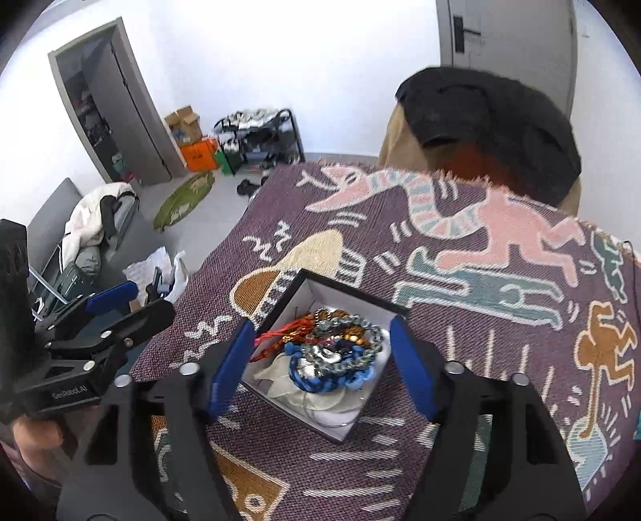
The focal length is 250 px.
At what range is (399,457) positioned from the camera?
151 millimetres

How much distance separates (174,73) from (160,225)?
1417mm

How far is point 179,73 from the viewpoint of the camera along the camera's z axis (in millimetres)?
1454

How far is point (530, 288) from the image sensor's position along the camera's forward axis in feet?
0.710

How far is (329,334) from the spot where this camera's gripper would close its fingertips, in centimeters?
8.2

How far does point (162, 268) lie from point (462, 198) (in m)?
1.228

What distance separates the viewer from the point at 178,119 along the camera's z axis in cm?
178.7

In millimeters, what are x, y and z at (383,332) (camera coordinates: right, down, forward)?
(55, 65, 202)

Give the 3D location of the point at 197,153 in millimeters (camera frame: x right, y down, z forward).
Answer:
(-1227, -1030, 2081)

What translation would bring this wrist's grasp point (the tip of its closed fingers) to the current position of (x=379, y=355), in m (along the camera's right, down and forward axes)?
(0.046, 0.042, 0.053)

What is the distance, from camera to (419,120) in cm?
40.2

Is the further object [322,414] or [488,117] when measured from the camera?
[488,117]

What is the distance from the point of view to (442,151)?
42.1 cm

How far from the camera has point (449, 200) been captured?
1.045ft

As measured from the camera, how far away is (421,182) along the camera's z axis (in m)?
0.337

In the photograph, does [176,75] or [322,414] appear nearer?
[322,414]

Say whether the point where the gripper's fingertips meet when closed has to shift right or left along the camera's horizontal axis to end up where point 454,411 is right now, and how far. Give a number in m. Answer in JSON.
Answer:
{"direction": "right", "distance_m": 0.038}

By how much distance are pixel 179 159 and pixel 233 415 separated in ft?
8.896

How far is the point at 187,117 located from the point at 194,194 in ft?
2.580

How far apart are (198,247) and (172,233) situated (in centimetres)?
40.5

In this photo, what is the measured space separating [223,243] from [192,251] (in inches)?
53.48

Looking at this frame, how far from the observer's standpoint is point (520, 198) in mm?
278

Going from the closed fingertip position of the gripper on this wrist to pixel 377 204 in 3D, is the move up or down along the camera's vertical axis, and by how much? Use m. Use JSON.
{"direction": "up", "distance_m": 0.113}

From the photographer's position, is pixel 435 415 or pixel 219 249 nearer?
pixel 435 415

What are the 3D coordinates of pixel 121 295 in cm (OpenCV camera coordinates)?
(-18.4, 3.6, 17.1)

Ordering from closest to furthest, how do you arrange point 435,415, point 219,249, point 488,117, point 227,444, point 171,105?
point 435,415, point 227,444, point 219,249, point 488,117, point 171,105

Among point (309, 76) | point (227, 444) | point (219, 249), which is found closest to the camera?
point (227, 444)
